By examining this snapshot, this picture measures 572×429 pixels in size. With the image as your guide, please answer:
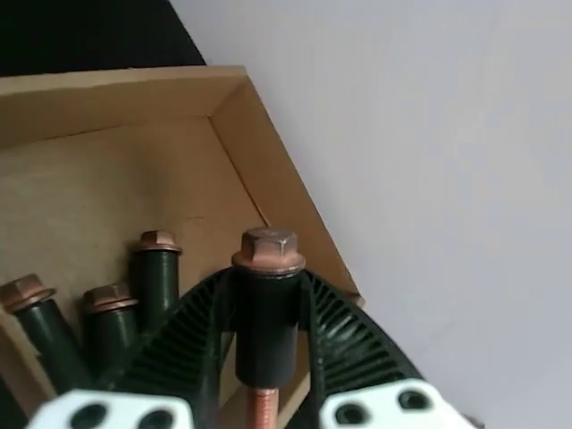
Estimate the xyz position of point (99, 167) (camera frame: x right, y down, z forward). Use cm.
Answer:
(-8.7, -2.1, 18.0)

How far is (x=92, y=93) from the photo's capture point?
15.3cm

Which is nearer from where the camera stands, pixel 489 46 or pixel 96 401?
pixel 96 401

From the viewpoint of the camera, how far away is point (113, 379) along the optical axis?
8.2 centimetres

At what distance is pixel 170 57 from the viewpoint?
0.240m

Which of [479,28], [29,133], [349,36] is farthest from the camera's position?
[349,36]

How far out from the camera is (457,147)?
0.213m

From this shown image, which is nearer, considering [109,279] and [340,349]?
[340,349]

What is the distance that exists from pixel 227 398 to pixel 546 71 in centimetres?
20.8

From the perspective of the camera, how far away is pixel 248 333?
0.400 ft

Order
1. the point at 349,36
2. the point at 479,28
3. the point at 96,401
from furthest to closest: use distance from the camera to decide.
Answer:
1. the point at 349,36
2. the point at 479,28
3. the point at 96,401

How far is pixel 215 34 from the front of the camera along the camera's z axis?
0.825 ft

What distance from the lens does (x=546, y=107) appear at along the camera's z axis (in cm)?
18.7

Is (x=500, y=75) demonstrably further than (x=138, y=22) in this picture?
No

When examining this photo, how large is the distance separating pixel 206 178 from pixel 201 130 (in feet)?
0.097

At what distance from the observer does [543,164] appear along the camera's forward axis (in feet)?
0.647

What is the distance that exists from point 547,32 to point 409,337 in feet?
0.641

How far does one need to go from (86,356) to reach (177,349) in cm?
7.3

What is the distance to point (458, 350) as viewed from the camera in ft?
0.865

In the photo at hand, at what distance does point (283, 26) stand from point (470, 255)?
16.9 cm

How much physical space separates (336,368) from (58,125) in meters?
0.143

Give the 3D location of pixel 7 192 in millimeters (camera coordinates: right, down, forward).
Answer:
(-107, -8, 150)

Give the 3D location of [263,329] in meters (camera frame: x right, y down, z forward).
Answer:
(-0.010, 0.034, 0.120)
